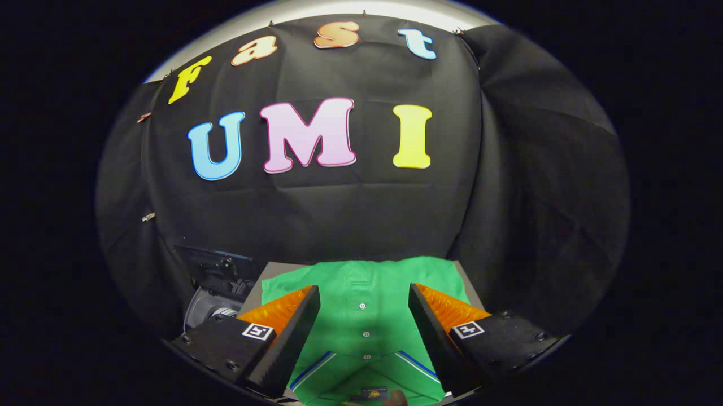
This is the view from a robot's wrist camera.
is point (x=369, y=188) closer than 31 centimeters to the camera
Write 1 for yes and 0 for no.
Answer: 0
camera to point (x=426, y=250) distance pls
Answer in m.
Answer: 0.851
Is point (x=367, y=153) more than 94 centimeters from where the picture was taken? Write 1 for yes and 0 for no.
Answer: 0
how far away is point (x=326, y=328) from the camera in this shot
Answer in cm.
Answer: 18.1
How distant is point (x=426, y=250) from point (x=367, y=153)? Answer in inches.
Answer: 23.0
